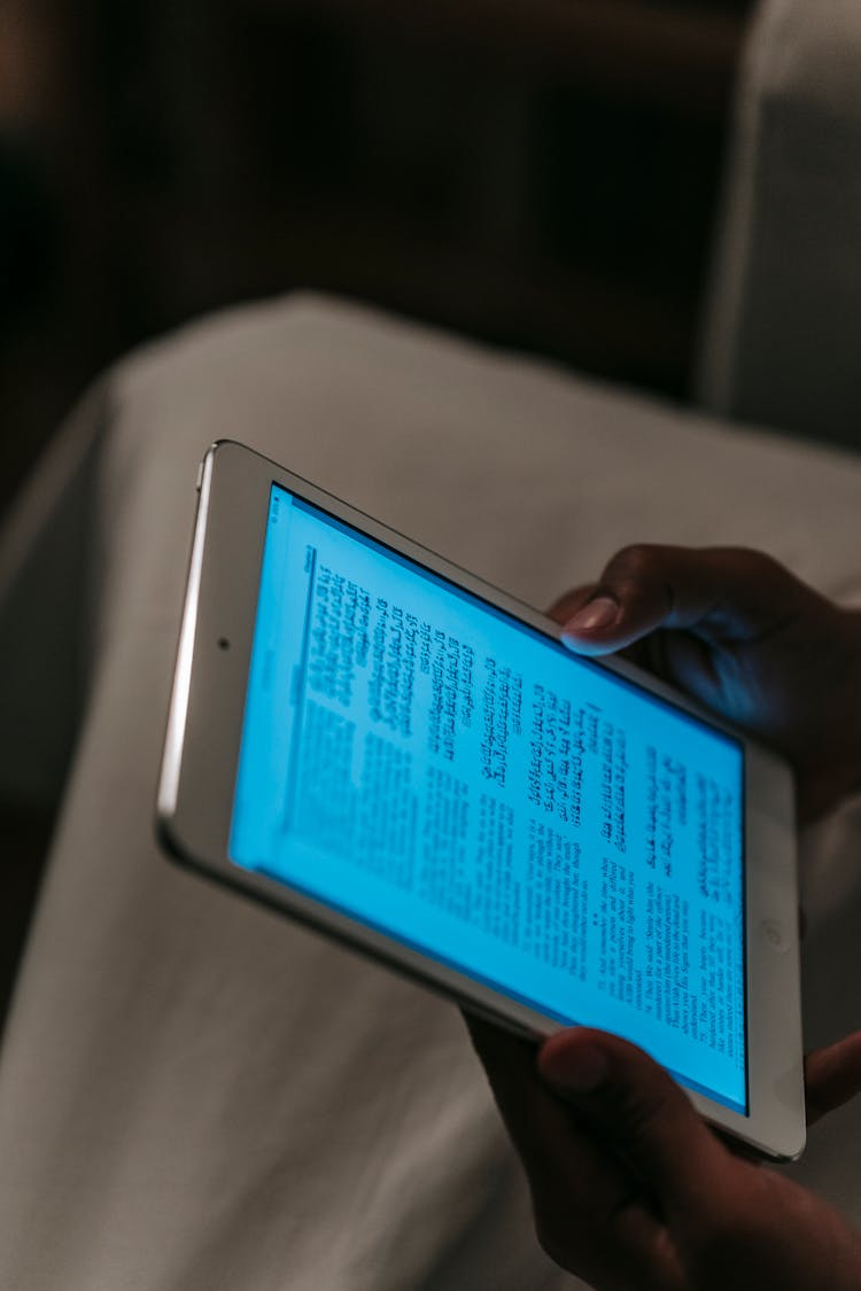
**Question:** Estimate the distance from the camera to the tablet at (478, 798).
**Answer:** 0.491 m

**Question:** Tell me which of the surface at (435, 922) and the surface at (225, 412) is more distant from the lens.
**Answer:** the surface at (225, 412)

**Question:** What distance is the surface at (231, 382) from the camera at?
**Answer:** 0.671 m

**Question:** Report the point-to-point distance between the surface at (435, 922) and the tablet at (478, 798).
**Answer:** 0.039 m

**Question:** From the viewpoint of this shot, is the surface at (240, 1062) under 1.2 m away?
**Answer:** yep

**Question:** distance the surface at (240, 1062) and the surface at (231, 382)
**Answer:** 0.245 m

